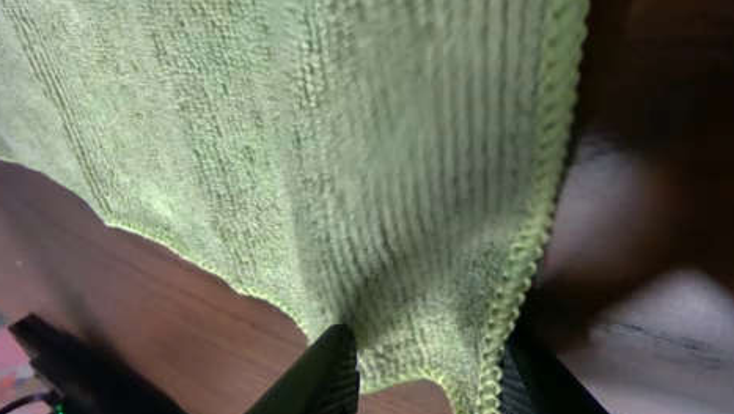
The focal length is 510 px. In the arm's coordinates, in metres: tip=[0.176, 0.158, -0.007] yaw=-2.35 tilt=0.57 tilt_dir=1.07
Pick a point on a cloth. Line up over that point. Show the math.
Cloth: at (275, 66)
Where the gripper would land: (434, 351)
Gap right in the picture ≈ -0.034 m
Gap up in the picture ≈ 0.048 m
Picture right, in the arm's axes = (cos(yaw), sin(yaw)) = (cos(-2.35), sin(-2.35)) = (-0.703, -0.711)
Picture up, in the arm's axes = (-sin(yaw), cos(yaw)) = (0.711, -0.703)
Move = gap right × picture right + gap up × picture up = -0.034 × (-0.703, -0.711) + 0.048 × (0.711, -0.703) = (0.058, -0.010) m
Goal = tip + move = (0.176, 0.158) + (0.058, -0.010) = (0.234, 0.148) m
Length of the move = √(0.058² + (-0.010)²) = 0.059 m
Lined up to begin with (within 0.02 m)? 0.059 ≥ 0.02, so no
